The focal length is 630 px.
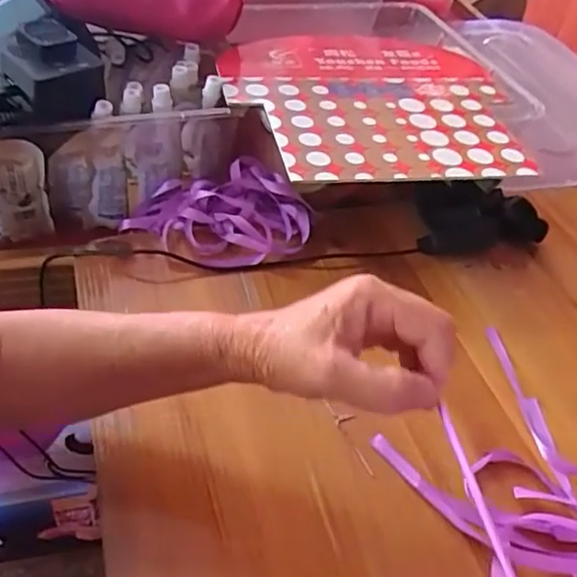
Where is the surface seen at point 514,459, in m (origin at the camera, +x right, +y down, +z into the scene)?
(0.158, 0.121, 0.455)

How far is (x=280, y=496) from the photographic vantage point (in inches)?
16.65

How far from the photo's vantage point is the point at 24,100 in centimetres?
54.2

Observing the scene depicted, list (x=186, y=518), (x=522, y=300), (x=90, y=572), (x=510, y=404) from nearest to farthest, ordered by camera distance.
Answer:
1. (x=186, y=518)
2. (x=510, y=404)
3. (x=522, y=300)
4. (x=90, y=572)

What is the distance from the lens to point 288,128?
22.32 inches

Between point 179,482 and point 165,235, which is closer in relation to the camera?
point 179,482

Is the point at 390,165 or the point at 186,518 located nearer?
the point at 186,518

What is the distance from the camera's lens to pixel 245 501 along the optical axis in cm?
42.1

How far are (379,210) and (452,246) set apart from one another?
3.20 inches

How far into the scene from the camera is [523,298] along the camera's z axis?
0.586m

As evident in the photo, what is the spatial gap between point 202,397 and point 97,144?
0.921 ft

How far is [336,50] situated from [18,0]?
1.073ft

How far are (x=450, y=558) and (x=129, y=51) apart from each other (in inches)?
22.30

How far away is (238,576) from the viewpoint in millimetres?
388

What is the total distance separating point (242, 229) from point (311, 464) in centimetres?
23.9

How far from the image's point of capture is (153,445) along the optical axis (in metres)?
0.444

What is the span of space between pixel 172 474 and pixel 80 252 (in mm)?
245

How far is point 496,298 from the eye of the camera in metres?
0.581

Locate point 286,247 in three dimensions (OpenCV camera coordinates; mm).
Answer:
(-3, -38, 588)

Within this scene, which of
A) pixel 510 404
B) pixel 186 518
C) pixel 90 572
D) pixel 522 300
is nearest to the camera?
pixel 186 518

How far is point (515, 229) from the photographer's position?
0.636 m

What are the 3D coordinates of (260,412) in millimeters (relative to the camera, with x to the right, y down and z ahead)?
(-21, 90, 457)
